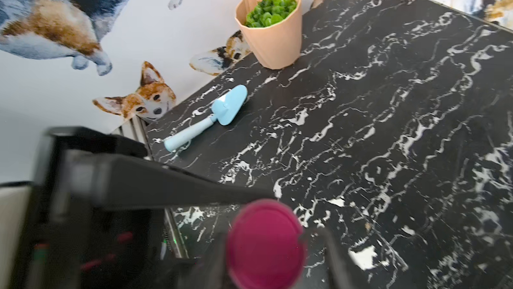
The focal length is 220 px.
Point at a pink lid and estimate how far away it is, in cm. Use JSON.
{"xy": [266, 255], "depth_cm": 8.3}
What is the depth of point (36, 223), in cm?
8.4
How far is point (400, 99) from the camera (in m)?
0.393
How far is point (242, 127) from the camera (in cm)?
44.8
